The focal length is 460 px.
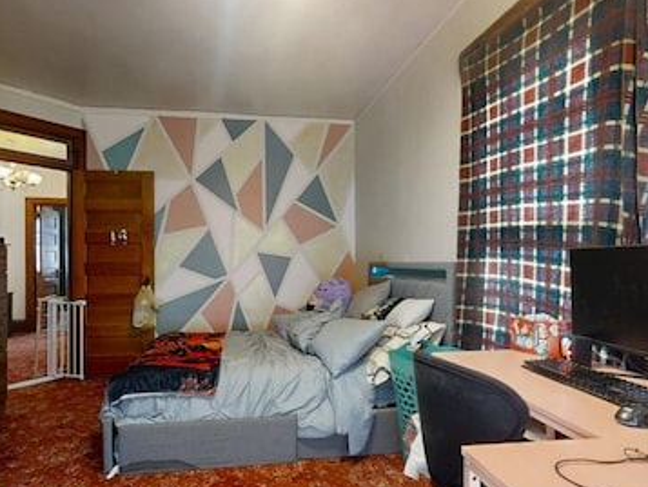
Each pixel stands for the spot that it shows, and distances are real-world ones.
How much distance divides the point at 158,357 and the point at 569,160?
2427 mm

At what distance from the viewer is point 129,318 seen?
4496 millimetres

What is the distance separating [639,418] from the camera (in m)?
1.16

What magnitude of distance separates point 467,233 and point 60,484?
8.35ft

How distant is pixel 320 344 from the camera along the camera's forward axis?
2.79m

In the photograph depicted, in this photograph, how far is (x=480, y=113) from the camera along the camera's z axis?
2.56 meters

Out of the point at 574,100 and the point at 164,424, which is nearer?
the point at 574,100

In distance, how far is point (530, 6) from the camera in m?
2.15

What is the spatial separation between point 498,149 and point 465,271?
0.67m

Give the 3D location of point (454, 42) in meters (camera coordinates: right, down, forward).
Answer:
(0.80, -1.23, 2.94)

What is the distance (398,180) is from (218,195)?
1.99 meters

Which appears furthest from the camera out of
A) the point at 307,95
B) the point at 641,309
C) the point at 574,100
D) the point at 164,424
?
the point at 307,95

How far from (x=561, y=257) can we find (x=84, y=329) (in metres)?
4.19

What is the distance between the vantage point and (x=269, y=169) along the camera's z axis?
16.3 ft

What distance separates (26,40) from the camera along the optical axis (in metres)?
3.17

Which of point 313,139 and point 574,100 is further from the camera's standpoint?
point 313,139

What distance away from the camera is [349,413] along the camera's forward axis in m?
2.58

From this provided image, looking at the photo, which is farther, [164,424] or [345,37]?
[345,37]

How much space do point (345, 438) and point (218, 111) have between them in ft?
11.5

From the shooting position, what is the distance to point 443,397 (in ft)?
4.37

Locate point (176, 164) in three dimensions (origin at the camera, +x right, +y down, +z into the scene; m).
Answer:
(-1.54, -0.81, 4.76)

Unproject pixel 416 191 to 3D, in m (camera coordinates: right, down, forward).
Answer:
(0.68, -0.38, 3.49)

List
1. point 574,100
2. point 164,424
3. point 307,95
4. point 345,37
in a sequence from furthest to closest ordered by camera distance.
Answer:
point 307,95 > point 345,37 > point 164,424 > point 574,100
